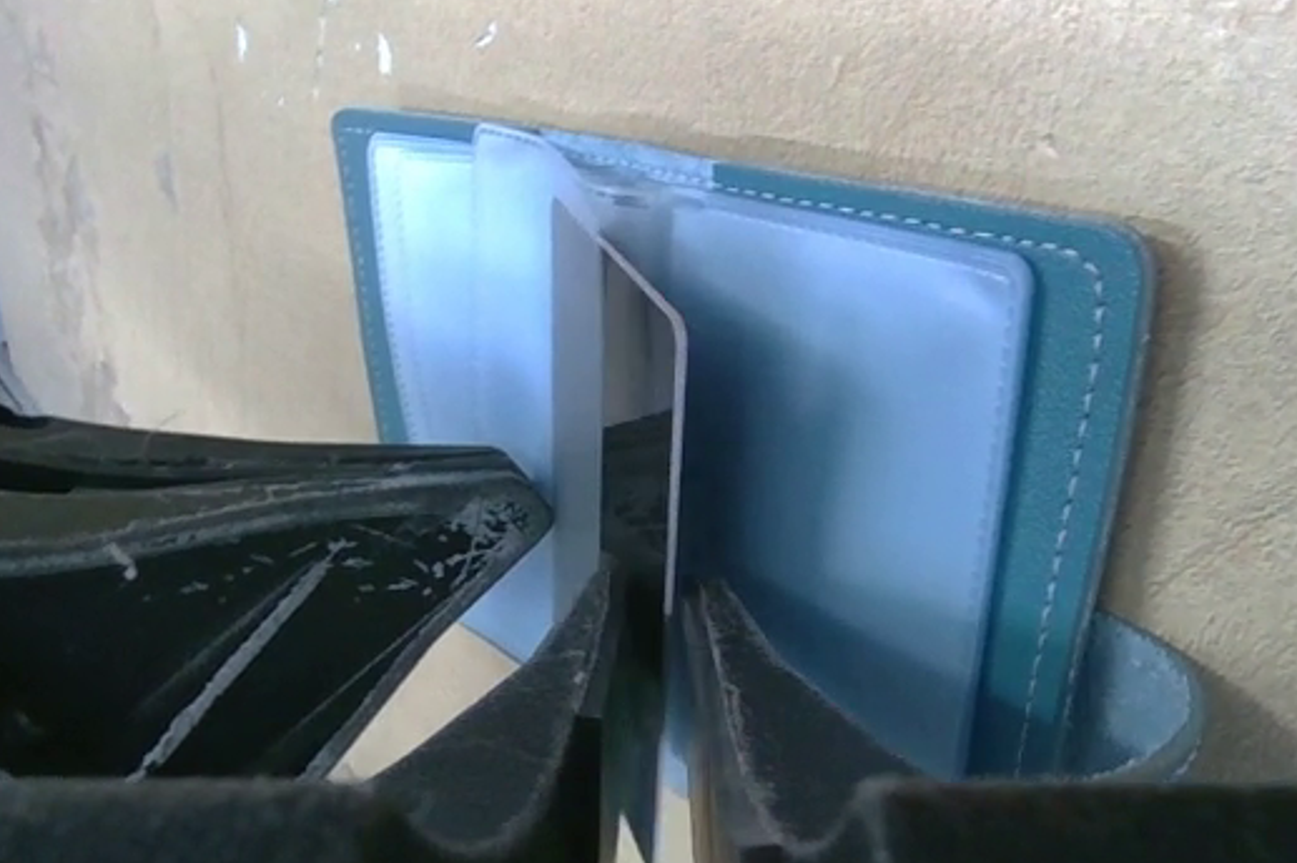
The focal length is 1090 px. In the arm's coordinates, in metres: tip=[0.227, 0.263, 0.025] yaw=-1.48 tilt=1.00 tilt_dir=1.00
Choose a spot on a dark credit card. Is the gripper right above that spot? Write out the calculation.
Dark credit card: at (653, 400)
Going straight down, the gripper lands at: (653, 590)
Gap right in the image ≈ -0.003 m
Gap up in the image ≈ 0.026 m
Image right, in the arm's axes = (cos(yaw), sin(yaw)) = (cos(-1.48), sin(-1.48)) = (0.091, -0.996)
Image up, in the arm's axes = (-sin(yaw), cos(yaw)) = (0.996, 0.091)
Move = gap right × image right + gap up × image up = -0.003 × (0.091, -0.996) + 0.026 × (0.996, 0.091) = (0.026, 0.005) m
Target = tip + move = (0.227, 0.263) + (0.026, 0.005) = (0.253, 0.268) m
Distance to move = √(0.026² + 0.005²) = 0.026 m
Lined up (within 0.02 m)? 0.026 ≥ 0.02, so no
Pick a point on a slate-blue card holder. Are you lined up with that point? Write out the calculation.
Slate-blue card holder: at (1079, 437)
Going straight down, the gripper lands at: (653, 590)
Gap right in the image ≈ 0.052 m
Gap up in the image ≈ 0.033 m
Image right, in the arm's axes = (cos(yaw), sin(yaw)) = (cos(-1.48), sin(-1.48)) = (0.091, -0.996)
Image up, in the arm's axes = (-sin(yaw), cos(yaw)) = (0.996, 0.091)
Move = gap right × image right + gap up × image up = 0.052 × (0.091, -0.996) + 0.033 × (0.996, 0.091) = (0.038, -0.049) m
Target = tip + move = (0.227, 0.263) + (0.038, -0.049) = (0.265, 0.214) m
Distance to move = √(0.038² + (-0.049)²) = 0.062 m
Lined up (within 0.02 m)? 0.062 ≥ 0.02, so no
